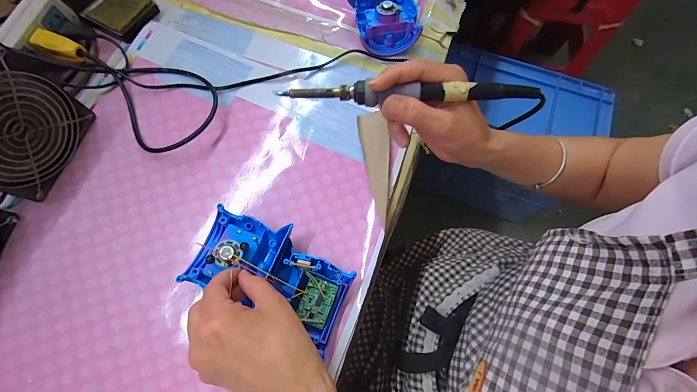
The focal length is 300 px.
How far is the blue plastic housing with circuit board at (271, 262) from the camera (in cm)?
30.1
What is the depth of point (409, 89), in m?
0.243
